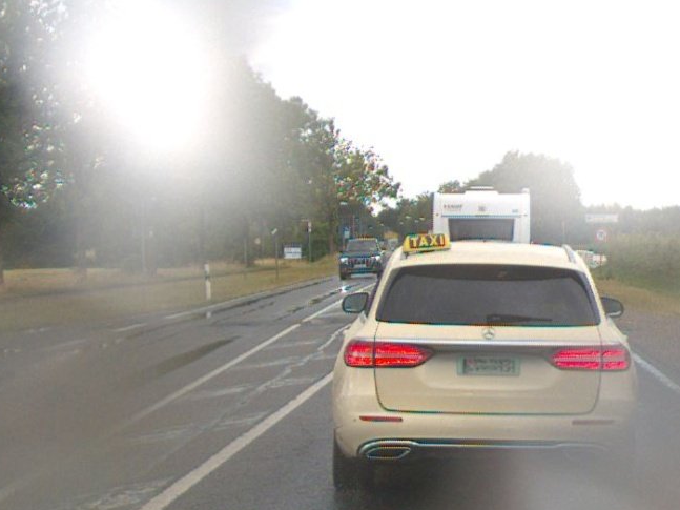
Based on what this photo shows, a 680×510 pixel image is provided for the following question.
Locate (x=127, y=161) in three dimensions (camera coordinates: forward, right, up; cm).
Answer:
(7320, -892, 380)

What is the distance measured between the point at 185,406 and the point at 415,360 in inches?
271

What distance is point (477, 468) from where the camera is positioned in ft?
30.5

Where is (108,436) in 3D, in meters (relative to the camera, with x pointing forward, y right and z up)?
(13.63, -1.81, -1.36)

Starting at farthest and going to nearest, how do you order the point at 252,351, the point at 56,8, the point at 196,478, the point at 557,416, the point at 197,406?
the point at 56,8
the point at 252,351
the point at 197,406
the point at 196,478
the point at 557,416

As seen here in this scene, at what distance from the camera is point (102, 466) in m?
11.8

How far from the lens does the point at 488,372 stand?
9294 mm

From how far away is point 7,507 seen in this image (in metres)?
10.0

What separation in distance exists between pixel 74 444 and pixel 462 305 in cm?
476

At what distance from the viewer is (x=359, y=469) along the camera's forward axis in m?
9.22

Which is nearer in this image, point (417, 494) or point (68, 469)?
point (417, 494)

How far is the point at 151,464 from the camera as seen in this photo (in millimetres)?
11736

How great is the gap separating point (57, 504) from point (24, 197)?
186ft

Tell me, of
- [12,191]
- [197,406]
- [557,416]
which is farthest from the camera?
[12,191]

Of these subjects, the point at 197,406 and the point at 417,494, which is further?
the point at 197,406

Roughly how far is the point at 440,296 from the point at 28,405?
8.40 metres

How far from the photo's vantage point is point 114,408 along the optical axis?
53.0 feet

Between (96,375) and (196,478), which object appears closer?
(196,478)

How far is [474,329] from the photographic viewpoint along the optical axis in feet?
30.6

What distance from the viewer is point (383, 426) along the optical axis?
9.32 meters

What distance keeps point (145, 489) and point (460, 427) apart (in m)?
2.35

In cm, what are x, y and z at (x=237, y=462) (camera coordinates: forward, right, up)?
(1164, -69, -134)

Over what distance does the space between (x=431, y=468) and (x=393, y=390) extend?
18.8 inches
